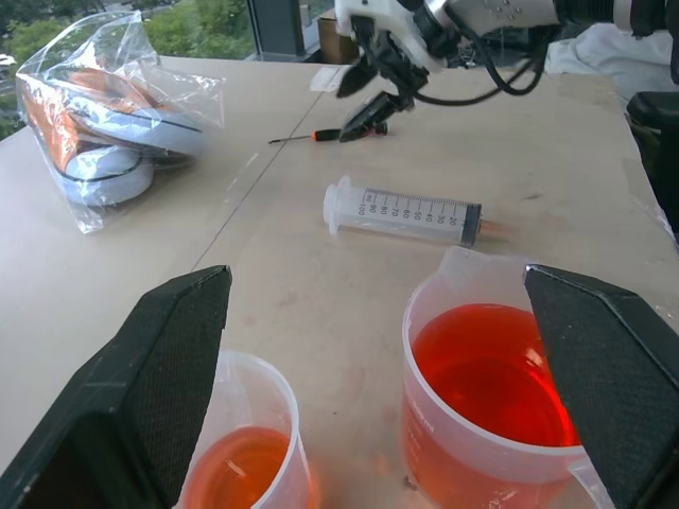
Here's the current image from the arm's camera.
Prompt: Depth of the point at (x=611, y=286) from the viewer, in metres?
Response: Looks like 0.077 metres.

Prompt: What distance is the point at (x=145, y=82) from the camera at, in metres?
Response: Depth: 0.435 metres.

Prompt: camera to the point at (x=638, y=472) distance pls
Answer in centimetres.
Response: Somewhere near 6.4 centimetres.

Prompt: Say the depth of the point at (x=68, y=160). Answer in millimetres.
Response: That's 428 millimetres.

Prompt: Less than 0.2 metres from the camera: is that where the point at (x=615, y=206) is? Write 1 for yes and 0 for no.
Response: 0

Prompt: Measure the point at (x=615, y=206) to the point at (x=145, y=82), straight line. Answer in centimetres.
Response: Straight line: 47.7 centimetres.

